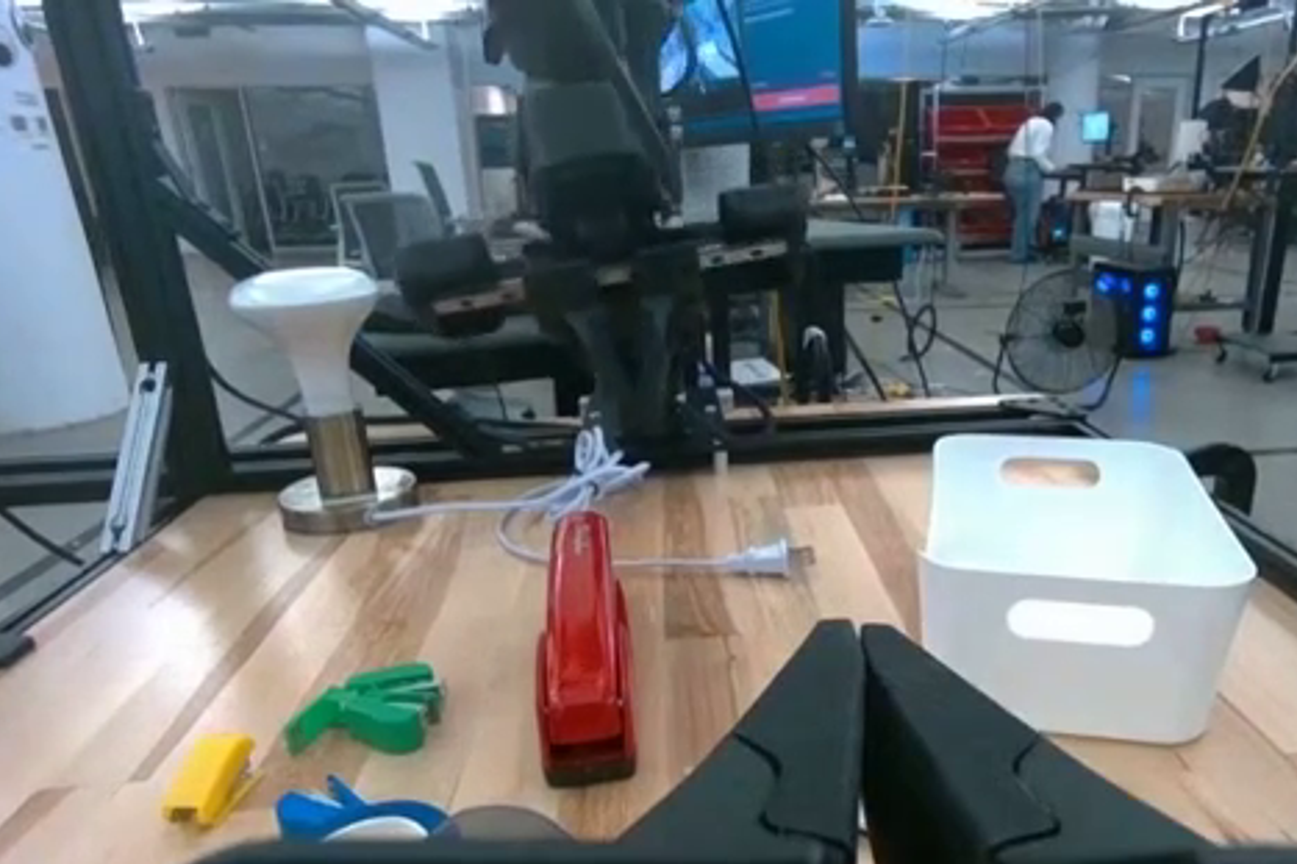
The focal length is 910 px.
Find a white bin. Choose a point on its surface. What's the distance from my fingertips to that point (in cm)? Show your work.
Where the fingertips would meet: pixel (864, 665), depth ≈ 10.9 cm
White bin: pixel (1084, 579), depth ≈ 37.5 cm
Ahead = object depth - fingertip depth = 37.5 - 10.9 = 26.6 cm
Right of the fingertips ≈ 11.6 cm
Down from the fingertips ≈ 1.0 cm
Total distance = √(ahead² + right² + down²) = √(26.6² + 11.6² + 1.0²) = 29.0 cm
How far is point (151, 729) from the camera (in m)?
0.417
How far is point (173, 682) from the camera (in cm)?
45.5
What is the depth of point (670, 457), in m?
0.748
